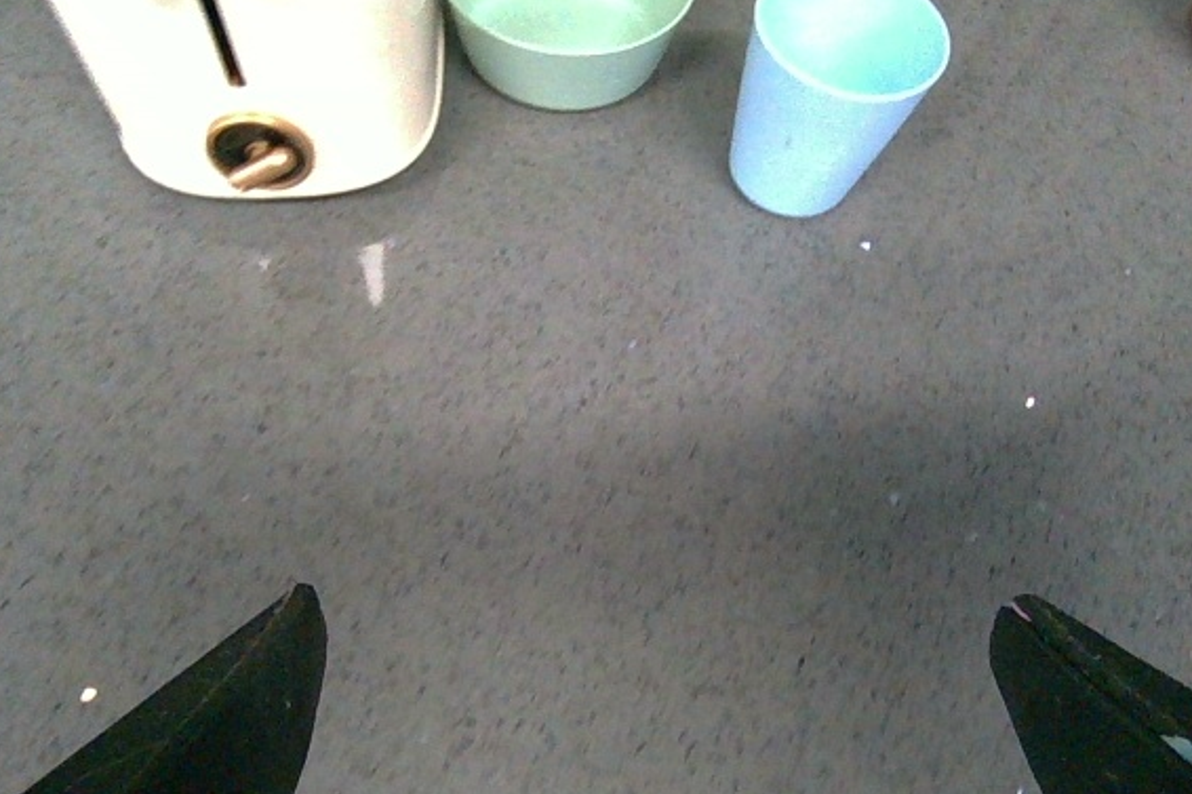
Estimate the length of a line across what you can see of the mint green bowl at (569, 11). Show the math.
Physical span ~ 10.4 cm
Edges: (455, 18), (681, 18)
Apparent span = 681 - 455 = 226 px
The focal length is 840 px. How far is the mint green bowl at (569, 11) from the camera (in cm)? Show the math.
Depth = focal length * physical span / apparent span = 840 * 10.4 / 226 = 38.7 cm
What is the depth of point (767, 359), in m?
0.350
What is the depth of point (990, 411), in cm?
34.7
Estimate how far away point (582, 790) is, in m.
0.271
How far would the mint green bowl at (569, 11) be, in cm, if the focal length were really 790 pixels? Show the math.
Depth = focal length * physical span / apparent span = 790 * 10.4 / 226 = 36.4 cm
